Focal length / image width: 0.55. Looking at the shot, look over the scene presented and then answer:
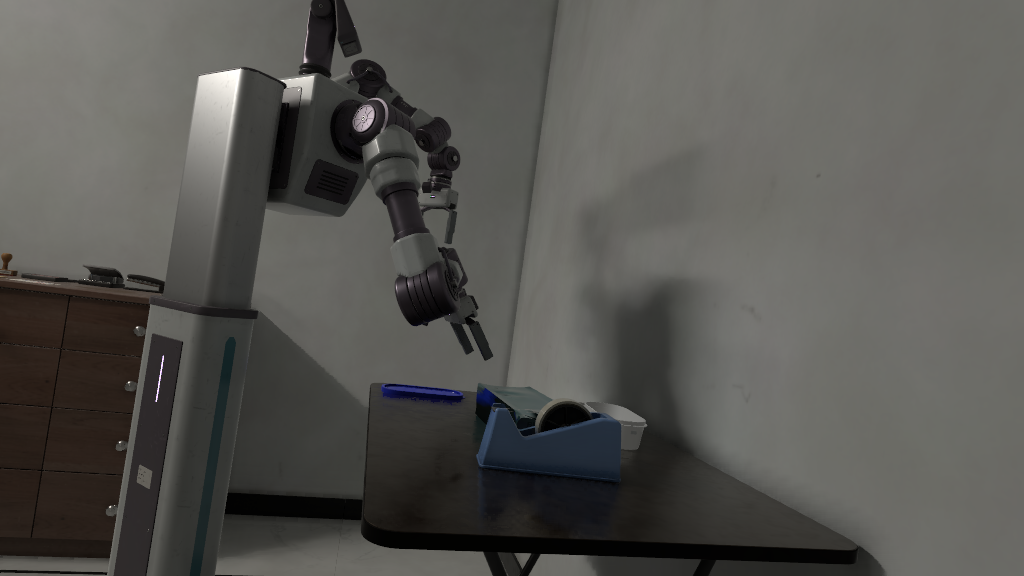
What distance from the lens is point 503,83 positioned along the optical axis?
8.551 feet

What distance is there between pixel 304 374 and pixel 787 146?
2056 mm

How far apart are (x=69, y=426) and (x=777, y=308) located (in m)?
2.075

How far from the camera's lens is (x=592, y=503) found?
0.726m

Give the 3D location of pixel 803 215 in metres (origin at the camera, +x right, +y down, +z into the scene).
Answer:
(0.458, -0.114, 0.904)

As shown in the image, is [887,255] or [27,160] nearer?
[887,255]

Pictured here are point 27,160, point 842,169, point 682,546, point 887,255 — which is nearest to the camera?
point 682,546

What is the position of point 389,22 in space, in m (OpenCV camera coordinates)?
(-0.530, -1.148, 2.490)

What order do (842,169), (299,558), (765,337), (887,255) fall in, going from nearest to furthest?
(887,255), (842,169), (765,337), (299,558)

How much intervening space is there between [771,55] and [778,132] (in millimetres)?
161

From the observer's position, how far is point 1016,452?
568 millimetres

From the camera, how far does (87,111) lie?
2.228 metres

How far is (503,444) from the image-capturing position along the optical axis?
81.6cm

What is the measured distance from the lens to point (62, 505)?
181.8cm

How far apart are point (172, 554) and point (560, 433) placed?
71.5 centimetres

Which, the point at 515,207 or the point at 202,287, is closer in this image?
the point at 202,287

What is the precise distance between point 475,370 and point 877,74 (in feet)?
6.607

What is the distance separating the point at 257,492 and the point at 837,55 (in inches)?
96.78

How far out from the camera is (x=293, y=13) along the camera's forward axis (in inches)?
94.50

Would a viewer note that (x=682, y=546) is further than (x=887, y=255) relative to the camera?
No

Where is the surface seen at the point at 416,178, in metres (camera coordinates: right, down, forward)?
(-0.180, -0.206, 1.085)

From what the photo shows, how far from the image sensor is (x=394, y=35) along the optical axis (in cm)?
249.5

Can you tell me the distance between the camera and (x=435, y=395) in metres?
1.309
